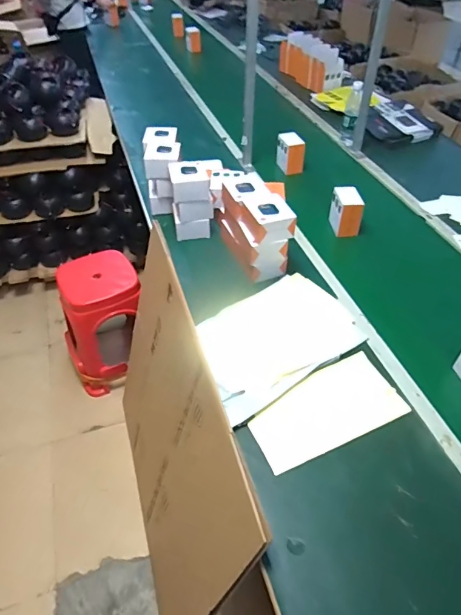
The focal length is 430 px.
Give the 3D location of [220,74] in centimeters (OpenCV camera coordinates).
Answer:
(-6.0, -140.6, 258.3)

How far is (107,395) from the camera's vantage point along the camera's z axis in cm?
166.4

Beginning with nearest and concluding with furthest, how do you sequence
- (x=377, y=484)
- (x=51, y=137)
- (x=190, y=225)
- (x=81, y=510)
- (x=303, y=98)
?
(x=377, y=484)
(x=190, y=225)
(x=81, y=510)
(x=51, y=137)
(x=303, y=98)

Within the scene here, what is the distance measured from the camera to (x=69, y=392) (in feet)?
5.577

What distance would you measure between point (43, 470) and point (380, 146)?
173.8 centimetres

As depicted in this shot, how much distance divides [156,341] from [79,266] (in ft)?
1.868

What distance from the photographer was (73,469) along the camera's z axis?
1491mm

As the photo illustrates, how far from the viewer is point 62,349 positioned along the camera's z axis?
1855mm

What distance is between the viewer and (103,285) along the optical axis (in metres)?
1.500

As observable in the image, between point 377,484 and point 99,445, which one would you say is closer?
point 377,484

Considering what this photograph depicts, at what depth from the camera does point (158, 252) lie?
114.4 centimetres

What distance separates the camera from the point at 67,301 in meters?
1.462

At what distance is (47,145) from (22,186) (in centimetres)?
20.4

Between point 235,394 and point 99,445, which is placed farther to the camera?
point 99,445

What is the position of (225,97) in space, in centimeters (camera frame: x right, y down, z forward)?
(-2.8, -128.3, 261.6)

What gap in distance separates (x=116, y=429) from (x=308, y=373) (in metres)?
0.930

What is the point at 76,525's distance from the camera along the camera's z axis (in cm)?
137.7

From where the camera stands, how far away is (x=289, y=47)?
207.2 centimetres

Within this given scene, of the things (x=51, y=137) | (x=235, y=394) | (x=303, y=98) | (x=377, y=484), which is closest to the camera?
(x=377, y=484)

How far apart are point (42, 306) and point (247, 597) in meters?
1.459

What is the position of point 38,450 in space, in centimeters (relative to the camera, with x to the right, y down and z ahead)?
(-69.9, 52.0, 156.0)

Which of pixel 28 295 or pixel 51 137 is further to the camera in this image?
pixel 28 295

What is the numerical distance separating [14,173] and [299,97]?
4.259 feet
